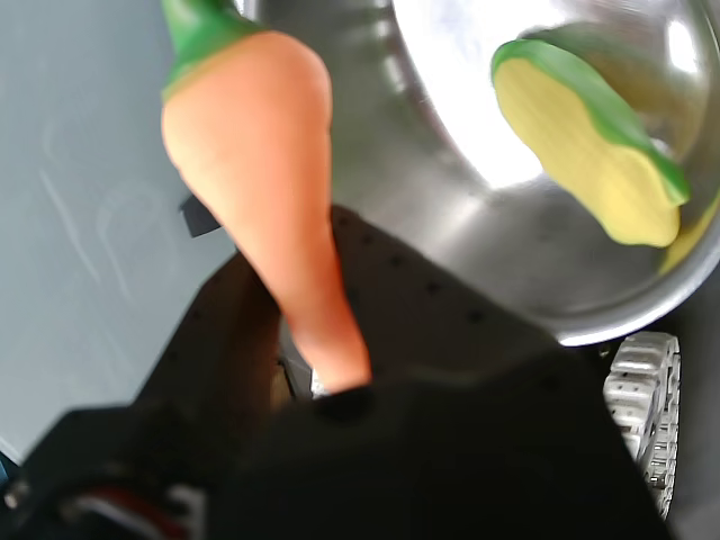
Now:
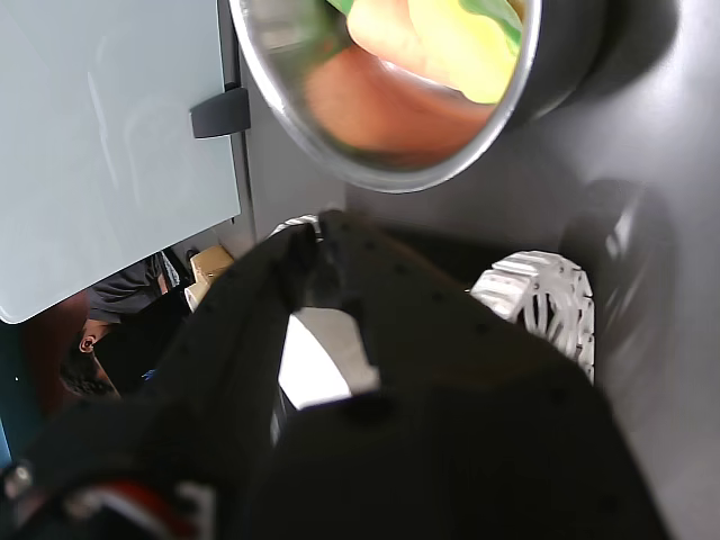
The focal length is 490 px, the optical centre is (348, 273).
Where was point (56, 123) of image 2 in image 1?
[35, 261]
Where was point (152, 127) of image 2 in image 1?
[142, 237]
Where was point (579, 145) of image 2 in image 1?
hidden
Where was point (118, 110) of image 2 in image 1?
[101, 229]
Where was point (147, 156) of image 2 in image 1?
[145, 270]
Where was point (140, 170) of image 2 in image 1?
[140, 286]
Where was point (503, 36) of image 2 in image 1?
[662, 177]
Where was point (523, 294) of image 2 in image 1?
[650, 396]
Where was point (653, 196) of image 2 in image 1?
out of view
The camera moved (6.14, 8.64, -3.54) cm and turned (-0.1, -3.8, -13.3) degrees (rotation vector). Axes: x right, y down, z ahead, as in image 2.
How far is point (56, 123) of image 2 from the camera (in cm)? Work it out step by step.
Match in image 1: (35, 261)
Lens distortion: too large to triangulate
Depth ≈ 41.5 cm
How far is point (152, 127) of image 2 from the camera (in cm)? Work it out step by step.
Match in image 1: (142, 237)
Lens distortion: too large to triangulate
Depth ≈ 49.1 cm
